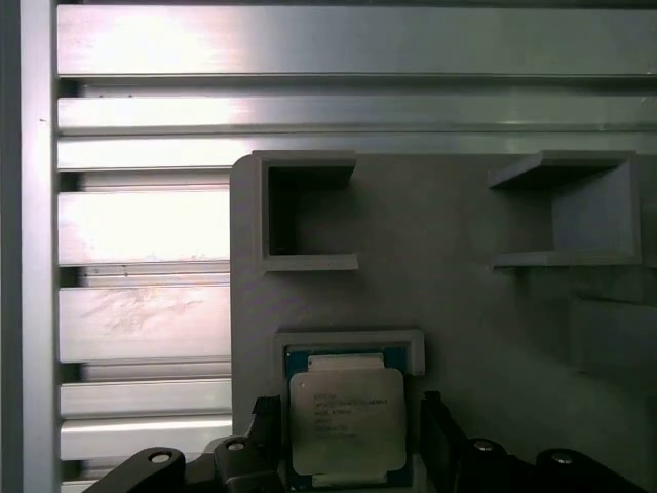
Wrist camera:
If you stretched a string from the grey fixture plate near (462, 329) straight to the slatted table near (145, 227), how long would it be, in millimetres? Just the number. 139
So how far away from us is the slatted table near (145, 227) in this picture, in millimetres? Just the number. 170
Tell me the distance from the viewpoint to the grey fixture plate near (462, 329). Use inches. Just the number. 7
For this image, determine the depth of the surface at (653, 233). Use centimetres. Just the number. 17
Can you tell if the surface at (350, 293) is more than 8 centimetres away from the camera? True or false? True
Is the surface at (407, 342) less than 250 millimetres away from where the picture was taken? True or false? True
